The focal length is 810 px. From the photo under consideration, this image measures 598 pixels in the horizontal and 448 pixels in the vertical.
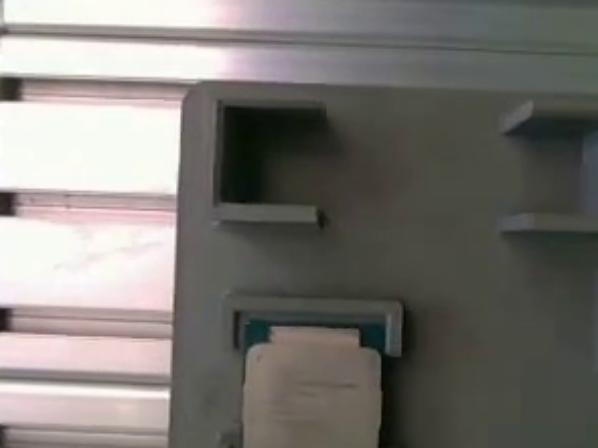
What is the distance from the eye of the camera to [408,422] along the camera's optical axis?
0.27 m

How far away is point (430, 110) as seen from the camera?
26.9 cm

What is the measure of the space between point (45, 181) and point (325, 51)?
107 millimetres

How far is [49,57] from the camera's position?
0.922 feet

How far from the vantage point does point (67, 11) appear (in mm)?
281

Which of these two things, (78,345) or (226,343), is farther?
(78,345)

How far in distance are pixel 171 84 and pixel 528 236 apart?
13.2 cm

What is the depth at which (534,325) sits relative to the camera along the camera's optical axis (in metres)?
0.27

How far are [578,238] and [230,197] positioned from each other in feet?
0.38

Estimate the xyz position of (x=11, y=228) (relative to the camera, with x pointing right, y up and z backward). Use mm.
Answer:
(-99, -1, -280)

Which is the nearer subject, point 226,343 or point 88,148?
point 226,343

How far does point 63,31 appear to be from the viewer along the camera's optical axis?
0.28m

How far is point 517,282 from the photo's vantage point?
0.27 metres

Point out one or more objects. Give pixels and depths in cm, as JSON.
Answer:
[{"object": "cpu", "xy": [309, 404], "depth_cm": 25.4}]

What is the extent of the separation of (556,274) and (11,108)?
195 mm

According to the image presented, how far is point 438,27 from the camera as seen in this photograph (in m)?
0.28

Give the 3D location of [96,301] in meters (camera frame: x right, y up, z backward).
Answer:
(-0.069, -0.026, -0.279)
